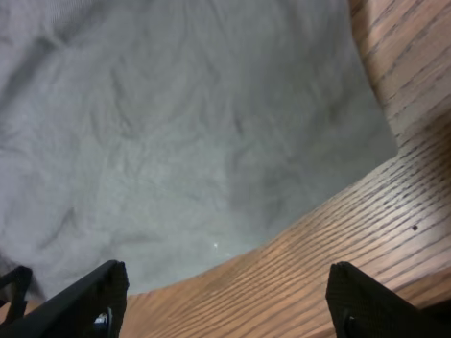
Which way should you move, and how far in each direction, so you point directly at the grey cloth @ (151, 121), in inches? Round it. Write numbers in words.
=> left by two inches, up by zero inches
How far away from the viewer does the grey cloth sit, in inches? Round it. Write numbers in words.
=> eight inches
